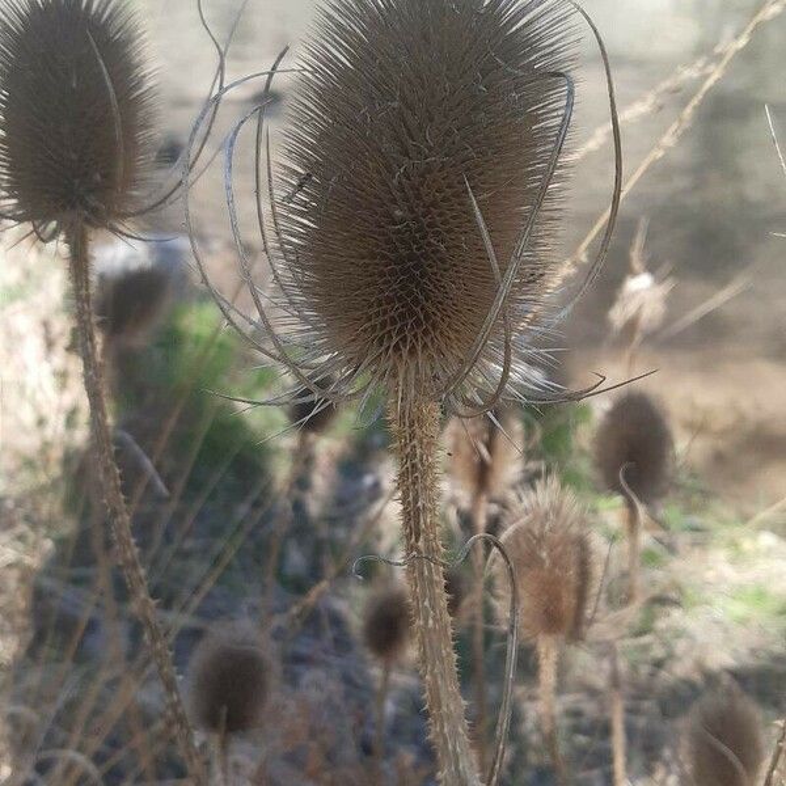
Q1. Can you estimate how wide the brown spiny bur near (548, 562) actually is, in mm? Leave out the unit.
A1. 39

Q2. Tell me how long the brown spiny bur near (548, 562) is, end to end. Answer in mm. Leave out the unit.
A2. 61

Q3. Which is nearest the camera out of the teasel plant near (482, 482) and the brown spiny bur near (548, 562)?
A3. brown spiny bur

